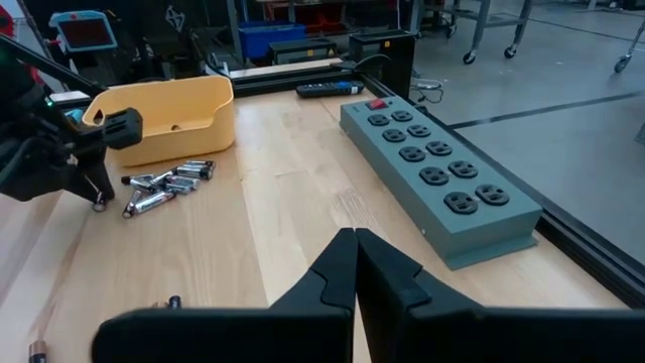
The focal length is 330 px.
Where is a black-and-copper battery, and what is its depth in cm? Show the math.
Position in the image: (186, 170)
Edge pixels: (176, 168), (212, 174)
Span in the image = √((212 - 176)² + (174 - 168)²) = 36 px
True span ≈ 5.3 cm
Depth = focal length · true span / span in the image = 330 · 5.3 / 36 = 48.6 cm
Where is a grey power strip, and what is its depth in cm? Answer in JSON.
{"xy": [474, 215], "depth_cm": 32.0}
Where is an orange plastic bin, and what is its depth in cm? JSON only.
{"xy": [184, 106], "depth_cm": 56.9}
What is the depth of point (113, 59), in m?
2.347
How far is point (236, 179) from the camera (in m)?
0.448
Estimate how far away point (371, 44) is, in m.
2.245
